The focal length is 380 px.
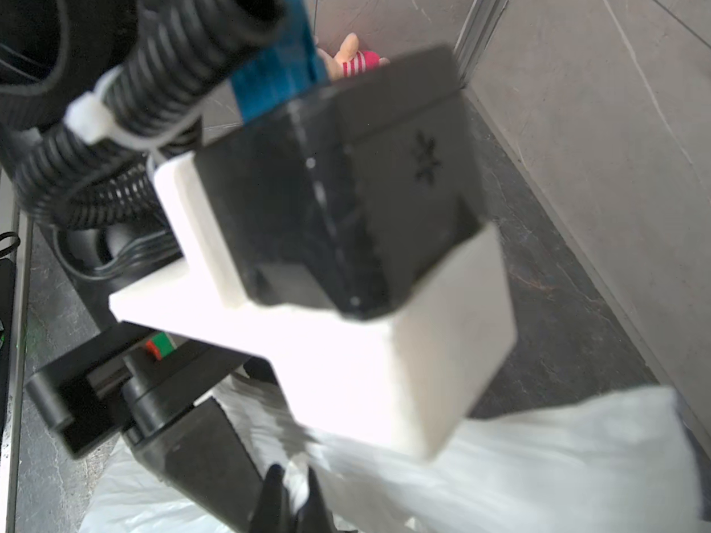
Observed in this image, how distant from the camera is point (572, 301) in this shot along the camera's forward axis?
1.742ft

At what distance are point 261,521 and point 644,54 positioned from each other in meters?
0.578

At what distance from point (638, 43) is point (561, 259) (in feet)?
0.785

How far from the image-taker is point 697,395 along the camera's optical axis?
49.0 centimetres

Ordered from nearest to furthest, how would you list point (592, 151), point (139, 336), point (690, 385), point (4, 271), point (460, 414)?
point (460, 414), point (139, 336), point (4, 271), point (690, 385), point (592, 151)

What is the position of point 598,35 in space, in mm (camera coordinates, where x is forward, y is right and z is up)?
(509, 286, 260)

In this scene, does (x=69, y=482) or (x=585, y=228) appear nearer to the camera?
(x=69, y=482)

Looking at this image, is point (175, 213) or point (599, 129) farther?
point (599, 129)

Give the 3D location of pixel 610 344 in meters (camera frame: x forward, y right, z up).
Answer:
(0.511, 0.298, -0.087)

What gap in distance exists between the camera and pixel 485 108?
692 mm

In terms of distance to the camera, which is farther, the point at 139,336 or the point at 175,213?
the point at 139,336

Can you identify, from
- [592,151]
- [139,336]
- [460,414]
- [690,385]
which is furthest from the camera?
[592,151]

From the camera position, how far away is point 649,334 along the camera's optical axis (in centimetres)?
52.5

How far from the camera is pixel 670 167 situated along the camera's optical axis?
470 millimetres

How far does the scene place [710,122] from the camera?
1.414 feet

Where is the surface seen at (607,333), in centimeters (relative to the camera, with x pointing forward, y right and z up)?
(51.7, 29.9, -7.5)

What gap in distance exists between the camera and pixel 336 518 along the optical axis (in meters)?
0.175

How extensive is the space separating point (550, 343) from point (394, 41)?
1.574 ft

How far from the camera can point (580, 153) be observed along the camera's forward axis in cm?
56.0

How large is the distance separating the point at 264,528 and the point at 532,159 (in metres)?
0.656

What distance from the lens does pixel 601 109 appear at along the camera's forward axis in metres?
0.524

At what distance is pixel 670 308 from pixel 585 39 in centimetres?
31.7

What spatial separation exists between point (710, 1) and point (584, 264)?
0.897 ft
